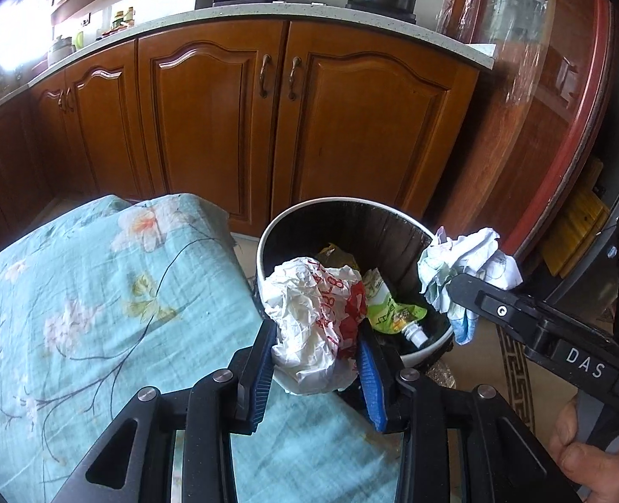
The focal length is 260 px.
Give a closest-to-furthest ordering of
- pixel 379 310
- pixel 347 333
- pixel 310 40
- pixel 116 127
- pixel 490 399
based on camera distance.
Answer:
pixel 490 399, pixel 347 333, pixel 379 310, pixel 310 40, pixel 116 127

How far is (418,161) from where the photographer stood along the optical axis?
0.633 meters

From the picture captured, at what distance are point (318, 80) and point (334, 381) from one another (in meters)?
0.635

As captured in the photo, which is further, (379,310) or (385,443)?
(379,310)

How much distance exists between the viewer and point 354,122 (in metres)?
0.596

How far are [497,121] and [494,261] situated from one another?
2.052ft

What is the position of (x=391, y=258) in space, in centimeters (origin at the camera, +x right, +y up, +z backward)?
(10.6, -0.9, -33.0)

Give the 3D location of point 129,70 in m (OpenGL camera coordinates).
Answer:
(-0.562, 0.568, -0.522)

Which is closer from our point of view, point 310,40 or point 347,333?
point 347,333

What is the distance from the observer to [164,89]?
0.573 m

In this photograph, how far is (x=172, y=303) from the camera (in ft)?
0.657

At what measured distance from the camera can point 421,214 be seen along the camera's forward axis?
745 millimetres

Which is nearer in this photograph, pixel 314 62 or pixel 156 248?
pixel 156 248

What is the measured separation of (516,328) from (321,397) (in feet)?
0.437

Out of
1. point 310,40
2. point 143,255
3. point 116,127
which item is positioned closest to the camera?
point 143,255

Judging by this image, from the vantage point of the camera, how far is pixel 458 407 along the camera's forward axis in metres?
0.060

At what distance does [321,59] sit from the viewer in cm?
49.4

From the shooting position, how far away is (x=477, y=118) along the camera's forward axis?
586 millimetres

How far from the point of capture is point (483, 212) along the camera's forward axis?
565 millimetres

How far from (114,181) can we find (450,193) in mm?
1261

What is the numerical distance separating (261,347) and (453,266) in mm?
117

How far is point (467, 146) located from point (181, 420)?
86.8cm

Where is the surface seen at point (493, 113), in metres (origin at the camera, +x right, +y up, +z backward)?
(0.488, 0.378, -0.505)
